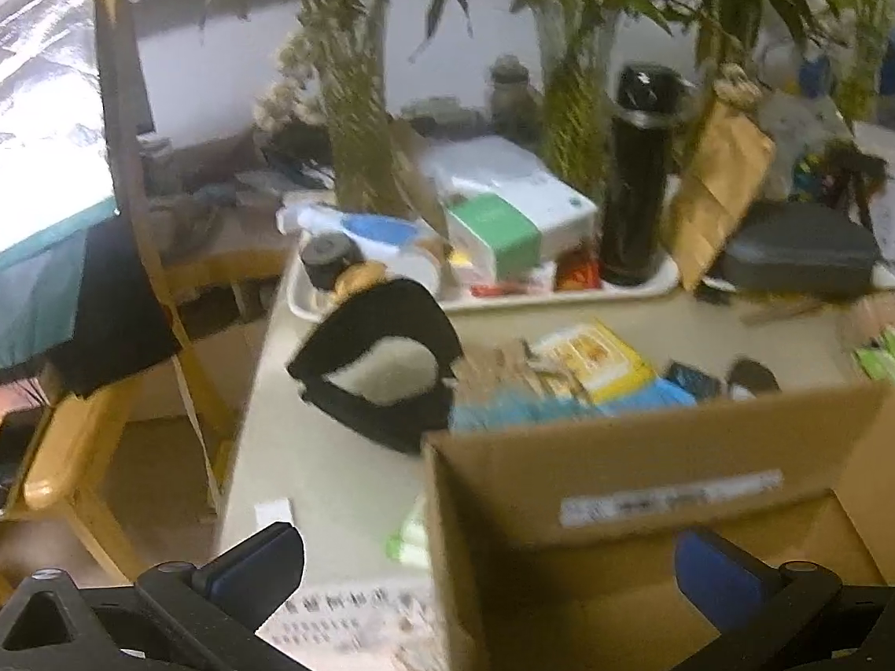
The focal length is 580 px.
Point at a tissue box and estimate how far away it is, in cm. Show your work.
Pixel: (532, 220)
Edges: (462, 251), (584, 196)
Span in pixels = √((584 - 462)² + (251 - 196)²) = 134 px
Actual span ≈ 14.1 cm
Distance from the camera = focal length · actual span / span in pixels = 580 · 14.1 / 134 = 61.0 cm
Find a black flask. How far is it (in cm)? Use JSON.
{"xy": [646, 114], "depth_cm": 49.3}
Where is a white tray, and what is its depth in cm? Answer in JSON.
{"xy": [305, 298], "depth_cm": 60.6}
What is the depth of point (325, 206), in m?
0.715
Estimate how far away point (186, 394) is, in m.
0.806
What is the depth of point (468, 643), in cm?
20.2
